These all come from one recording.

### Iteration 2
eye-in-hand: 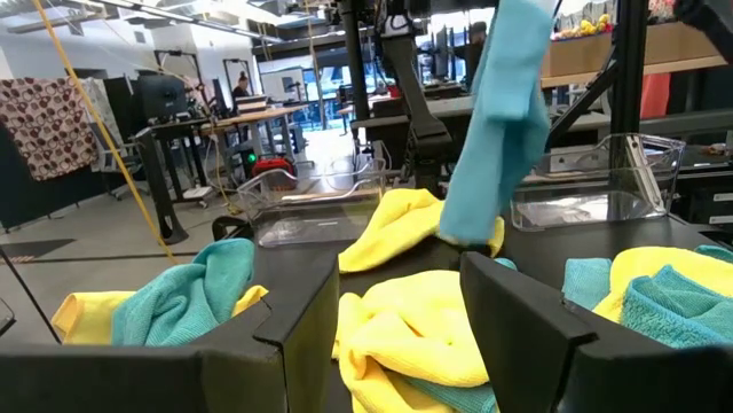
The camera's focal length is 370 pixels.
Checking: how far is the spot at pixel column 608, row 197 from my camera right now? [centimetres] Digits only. 55.1
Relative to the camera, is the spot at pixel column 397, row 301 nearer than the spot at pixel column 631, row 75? yes
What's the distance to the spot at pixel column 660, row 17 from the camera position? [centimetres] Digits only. 222.6
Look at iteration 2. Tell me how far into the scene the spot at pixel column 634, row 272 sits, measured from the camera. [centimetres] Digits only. 33.3

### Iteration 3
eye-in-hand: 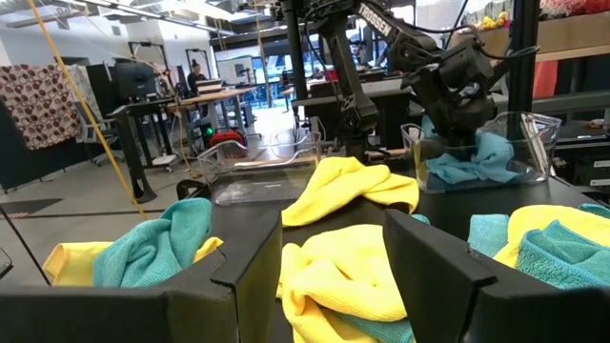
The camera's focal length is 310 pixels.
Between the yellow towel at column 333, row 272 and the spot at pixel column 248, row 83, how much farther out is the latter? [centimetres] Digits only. 490.1
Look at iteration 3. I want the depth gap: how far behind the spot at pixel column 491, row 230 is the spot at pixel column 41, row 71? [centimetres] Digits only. 411.2
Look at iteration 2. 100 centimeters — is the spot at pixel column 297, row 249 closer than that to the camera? yes

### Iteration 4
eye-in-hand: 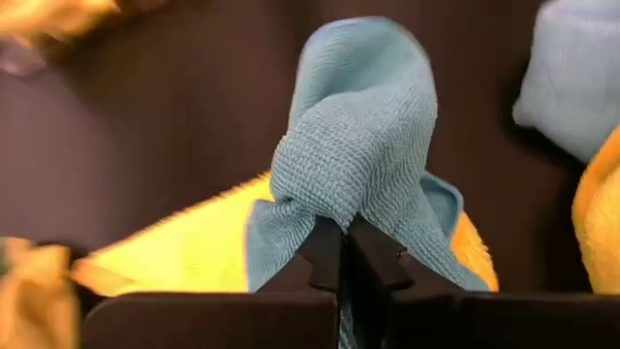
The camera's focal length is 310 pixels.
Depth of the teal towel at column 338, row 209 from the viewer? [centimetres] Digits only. 9.6
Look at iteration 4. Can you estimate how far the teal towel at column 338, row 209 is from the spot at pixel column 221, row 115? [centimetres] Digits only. 18.3
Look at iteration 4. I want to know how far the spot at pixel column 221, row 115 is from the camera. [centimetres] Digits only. 24.9
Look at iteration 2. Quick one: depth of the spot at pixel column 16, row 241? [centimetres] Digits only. 377.8
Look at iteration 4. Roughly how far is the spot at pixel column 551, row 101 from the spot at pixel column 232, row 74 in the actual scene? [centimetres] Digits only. 21.7
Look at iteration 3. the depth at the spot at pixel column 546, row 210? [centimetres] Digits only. 33.7
